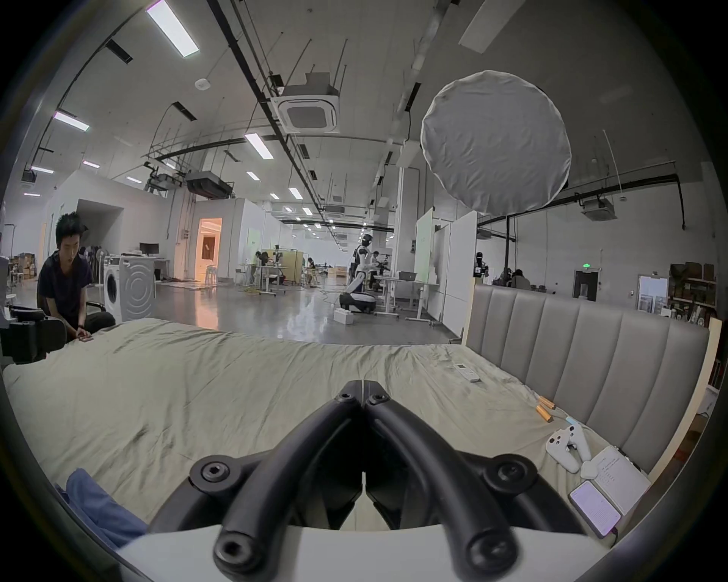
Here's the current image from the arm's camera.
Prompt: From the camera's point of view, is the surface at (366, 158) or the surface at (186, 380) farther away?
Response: surface at (366, 158)

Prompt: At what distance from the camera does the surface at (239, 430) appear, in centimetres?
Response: 36

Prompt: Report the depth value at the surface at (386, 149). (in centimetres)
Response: 507

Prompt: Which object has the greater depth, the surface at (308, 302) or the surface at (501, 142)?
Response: surface at (308, 302)

